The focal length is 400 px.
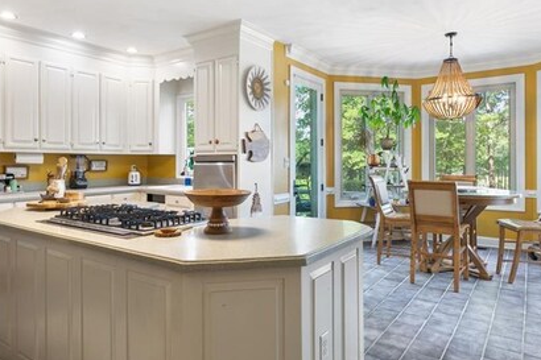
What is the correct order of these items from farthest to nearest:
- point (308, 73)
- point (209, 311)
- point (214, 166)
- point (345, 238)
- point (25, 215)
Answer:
point (308, 73) → point (214, 166) → point (25, 215) → point (345, 238) → point (209, 311)

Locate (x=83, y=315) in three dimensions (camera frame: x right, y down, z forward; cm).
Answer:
(-87, 63, 183)

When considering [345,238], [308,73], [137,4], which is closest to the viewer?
[345,238]

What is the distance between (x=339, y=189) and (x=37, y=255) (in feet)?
14.3

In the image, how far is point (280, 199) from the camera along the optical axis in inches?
179

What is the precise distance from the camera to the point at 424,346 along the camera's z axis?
2712mm

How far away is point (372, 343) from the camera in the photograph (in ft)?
8.97

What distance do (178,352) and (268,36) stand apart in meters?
3.52

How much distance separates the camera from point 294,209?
4950 millimetres

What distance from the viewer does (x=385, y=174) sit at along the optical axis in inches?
230

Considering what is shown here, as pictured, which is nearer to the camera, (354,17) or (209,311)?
(209,311)

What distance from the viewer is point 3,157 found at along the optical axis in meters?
4.14

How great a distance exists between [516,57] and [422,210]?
291cm

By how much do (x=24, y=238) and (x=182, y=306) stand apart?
1.25 m

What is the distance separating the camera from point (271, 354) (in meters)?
1.51

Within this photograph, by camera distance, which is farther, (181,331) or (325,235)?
(325,235)

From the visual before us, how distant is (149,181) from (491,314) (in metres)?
4.33

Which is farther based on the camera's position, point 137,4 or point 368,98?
point 368,98

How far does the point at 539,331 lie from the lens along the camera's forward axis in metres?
2.97

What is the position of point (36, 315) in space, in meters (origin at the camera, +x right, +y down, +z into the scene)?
(-1.25, 0.72, 2.09)

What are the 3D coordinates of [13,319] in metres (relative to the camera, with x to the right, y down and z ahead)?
(-1.47, 0.80, 2.24)

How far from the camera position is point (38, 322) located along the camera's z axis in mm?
2070

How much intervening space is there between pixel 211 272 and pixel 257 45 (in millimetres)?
3213
